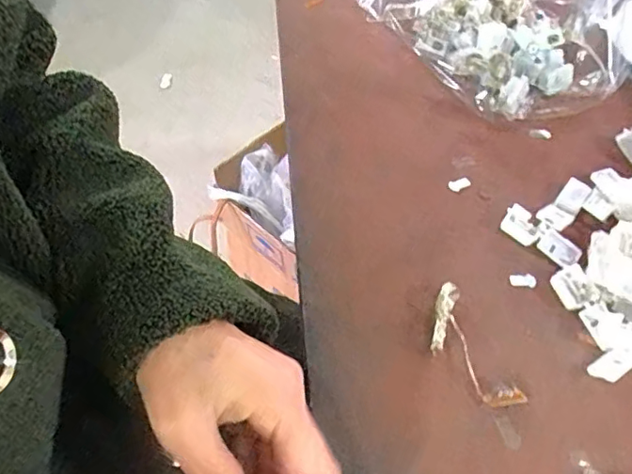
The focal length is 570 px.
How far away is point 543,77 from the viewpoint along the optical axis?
0.491m

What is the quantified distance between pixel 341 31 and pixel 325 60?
0.051 m

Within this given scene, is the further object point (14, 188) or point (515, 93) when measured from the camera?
point (515, 93)

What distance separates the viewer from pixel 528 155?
45.3 cm

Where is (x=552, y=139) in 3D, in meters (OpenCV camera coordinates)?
(0.195, -0.080, 0.470)

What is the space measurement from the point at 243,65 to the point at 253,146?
77.3 cm

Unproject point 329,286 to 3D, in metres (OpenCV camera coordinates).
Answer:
(0.009, 0.032, 0.371)

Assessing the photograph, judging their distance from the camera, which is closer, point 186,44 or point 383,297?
point 383,297

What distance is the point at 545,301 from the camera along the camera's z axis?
37.6cm

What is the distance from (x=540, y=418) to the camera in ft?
1.079

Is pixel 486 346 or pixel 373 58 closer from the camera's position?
pixel 486 346

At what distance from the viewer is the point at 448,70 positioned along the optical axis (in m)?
0.482

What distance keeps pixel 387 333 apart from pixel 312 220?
9.8cm

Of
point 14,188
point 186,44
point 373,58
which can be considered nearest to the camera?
point 14,188

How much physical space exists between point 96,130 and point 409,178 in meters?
0.224

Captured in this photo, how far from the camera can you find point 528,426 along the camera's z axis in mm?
325

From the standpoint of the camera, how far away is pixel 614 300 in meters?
0.362

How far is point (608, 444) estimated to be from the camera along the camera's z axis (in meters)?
0.322

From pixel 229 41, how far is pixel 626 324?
1644 mm

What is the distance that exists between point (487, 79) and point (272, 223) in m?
0.553

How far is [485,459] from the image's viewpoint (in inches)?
12.32

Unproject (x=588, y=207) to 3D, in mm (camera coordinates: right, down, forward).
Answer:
(196, -21, 410)

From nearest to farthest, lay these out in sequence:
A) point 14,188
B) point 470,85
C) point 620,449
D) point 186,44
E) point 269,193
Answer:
point 14,188 < point 620,449 < point 470,85 < point 269,193 < point 186,44
